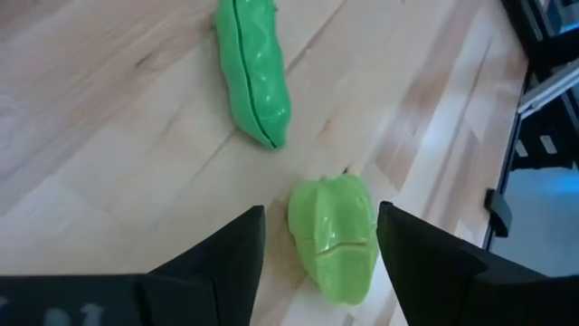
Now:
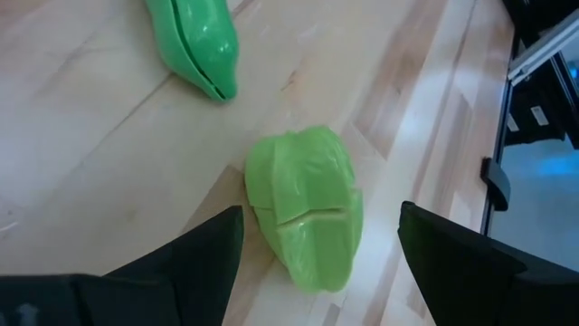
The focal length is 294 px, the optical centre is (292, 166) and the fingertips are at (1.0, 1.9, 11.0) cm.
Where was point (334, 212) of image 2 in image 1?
[358, 245]
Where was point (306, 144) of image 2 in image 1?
[340, 191]
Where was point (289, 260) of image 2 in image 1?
[321, 280]
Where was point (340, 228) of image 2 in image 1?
[363, 258]
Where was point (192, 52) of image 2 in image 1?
[258, 118]
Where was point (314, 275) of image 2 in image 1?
[338, 292]
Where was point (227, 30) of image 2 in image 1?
[283, 98]
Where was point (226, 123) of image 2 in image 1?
[275, 165]
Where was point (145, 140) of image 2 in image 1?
[218, 181]
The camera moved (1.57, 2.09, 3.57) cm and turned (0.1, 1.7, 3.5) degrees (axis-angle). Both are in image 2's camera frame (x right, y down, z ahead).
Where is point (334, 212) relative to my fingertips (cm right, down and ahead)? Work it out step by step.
In image 1: (358, 245)
Lens distortion: small
Without the rotation = (358, 245) rotated by (-0.1, -1.7, -3.5) degrees = (354, 241)
Disparity in y = 241 − 212 = 29 px
Pixels from centre = 241 − 166 = 75 px
Depth = (focal length × move down − pixels from centre × move ahead) ÷ disparity = (294 × 2.09 − 75 × 3.57) ÷ 29 = (614.46 − 267.75) ÷ 29 = 346.71 ÷ 29 = 12.0 cm
Right of the camera = (x − centre x) × depth ÷ focal length = (334 − 292) × 12.0 ÷ 294 = 1.7 cm
Down from the camera = (y − centre y) × depth ÷ focal length = (212 − 166) × 12.0 ÷ 294 = 1.9 cm
From the fingertips = (right, down, depth) − fingertips = (1.7, 1.9, 12.0) − (1.0, 1.9, 11.0) = (0.7, 0.0, 1.0) cm
Between the fingers? maybe
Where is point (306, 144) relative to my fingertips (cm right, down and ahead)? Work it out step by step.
In image 1: (340, 191)
Lens distortion: small
Without the rotation = (340, 191) rotated by (-0.1, -1.7, -3.5) degrees = (333, 189)
Disparity in y = 189 − 144 = 45 px
Pixels from centre = 189 − 166 = 23 px
Depth = (focal length × move down − pixels from centre × move ahead) ÷ disparity = (294 × 2.09 − 23 × 3.57) ÷ 45 = (614.46 − 82.11) ÷ 45 = 532.35 ÷ 45 = 11.8 cm
Right of the camera = (x − centre x) × depth ÷ focal length = (306 − 292) × 11.8 ÷ 294 = 0.6 cm
Down from the camera = (y − centre y) × depth ÷ focal length = (144 − 166) × 11.8 ÷ 294 = -0.9 cm
From the fingertips = (right, down, depth) − fingertips = (0.6, -0.9, 11.8) − (1.0, 1.9, 11.0) = (-0.4, -2.8, 0.8) cm
Between the fingers? no
